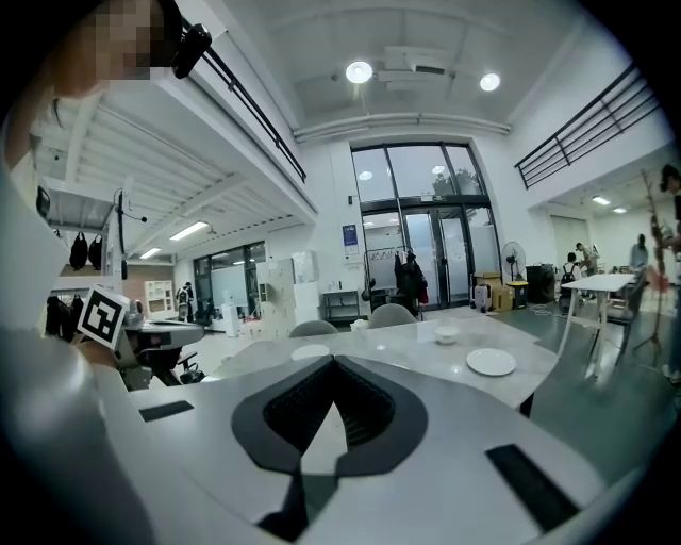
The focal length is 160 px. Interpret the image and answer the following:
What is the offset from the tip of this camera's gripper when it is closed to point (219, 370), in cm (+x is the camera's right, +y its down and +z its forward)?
(-43.7, 30.6, 37.2)

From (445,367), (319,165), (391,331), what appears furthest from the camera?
(319,165)

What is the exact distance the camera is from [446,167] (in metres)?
3.252

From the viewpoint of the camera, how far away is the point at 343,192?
11.324ft

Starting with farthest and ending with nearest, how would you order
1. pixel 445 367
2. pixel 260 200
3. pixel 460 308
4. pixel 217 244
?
pixel 217 244
pixel 460 308
pixel 260 200
pixel 445 367

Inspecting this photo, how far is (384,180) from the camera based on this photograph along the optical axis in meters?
3.535

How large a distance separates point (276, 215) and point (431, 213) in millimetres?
3667

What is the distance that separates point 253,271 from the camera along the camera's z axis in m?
4.098

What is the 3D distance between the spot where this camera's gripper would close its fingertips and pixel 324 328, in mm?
800

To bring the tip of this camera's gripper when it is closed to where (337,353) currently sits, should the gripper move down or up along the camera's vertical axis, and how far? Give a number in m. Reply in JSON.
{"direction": "down", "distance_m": 0.257}

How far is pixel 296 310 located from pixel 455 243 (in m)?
3.938

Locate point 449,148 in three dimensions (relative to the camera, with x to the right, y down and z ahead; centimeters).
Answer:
(317.5, -360.3, 320.8)

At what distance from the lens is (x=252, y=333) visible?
3.504 meters

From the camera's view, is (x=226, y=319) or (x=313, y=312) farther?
(x=226, y=319)

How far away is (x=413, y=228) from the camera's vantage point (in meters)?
3.457

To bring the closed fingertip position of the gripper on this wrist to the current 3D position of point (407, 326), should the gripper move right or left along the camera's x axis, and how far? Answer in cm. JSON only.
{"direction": "right", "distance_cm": 38.6}

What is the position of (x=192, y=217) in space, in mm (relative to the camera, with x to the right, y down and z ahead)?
(-2891, -1188, 2455)

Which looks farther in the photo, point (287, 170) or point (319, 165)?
point (319, 165)

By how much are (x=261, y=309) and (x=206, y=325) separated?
2.186 metres

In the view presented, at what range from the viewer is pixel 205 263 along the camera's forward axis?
13.269ft

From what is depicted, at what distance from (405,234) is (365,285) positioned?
5.014 ft

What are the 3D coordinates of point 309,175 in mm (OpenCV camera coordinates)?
(-676, -2531, 3563)

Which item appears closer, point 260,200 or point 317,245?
point 260,200

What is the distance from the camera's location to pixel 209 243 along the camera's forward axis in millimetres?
3950

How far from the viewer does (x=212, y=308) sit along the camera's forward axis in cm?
389.6

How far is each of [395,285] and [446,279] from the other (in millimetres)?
1270

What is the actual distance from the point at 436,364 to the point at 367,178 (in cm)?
422.4
